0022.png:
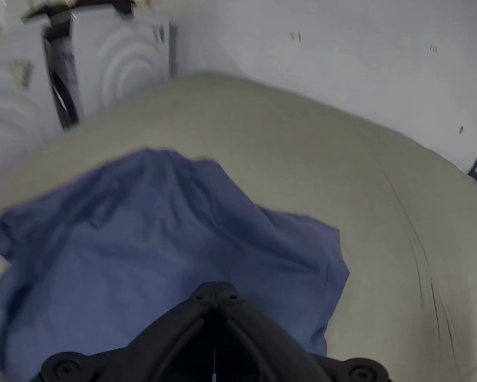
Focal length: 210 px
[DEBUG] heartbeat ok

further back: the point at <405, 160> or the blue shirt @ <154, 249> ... The point at <405, 160>.
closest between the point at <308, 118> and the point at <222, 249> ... The point at <222, 249>.
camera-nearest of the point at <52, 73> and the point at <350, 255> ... The point at <350, 255>.
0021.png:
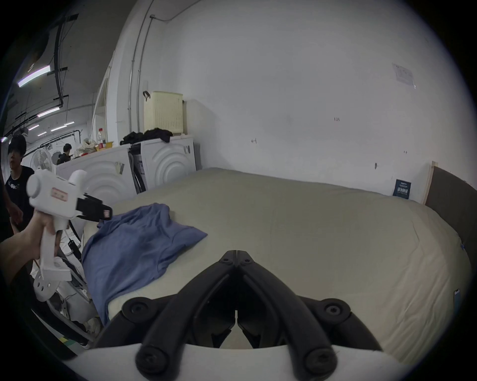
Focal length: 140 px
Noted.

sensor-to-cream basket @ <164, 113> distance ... 111.6 centimeters.
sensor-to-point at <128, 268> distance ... 26.4 centimeters.
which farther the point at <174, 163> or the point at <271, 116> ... The point at <174, 163>.
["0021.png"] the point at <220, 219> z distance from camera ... 50.8 centimeters.
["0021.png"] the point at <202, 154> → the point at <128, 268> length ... 132.0 centimeters.
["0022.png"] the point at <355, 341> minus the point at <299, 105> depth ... -54.0 centimeters.
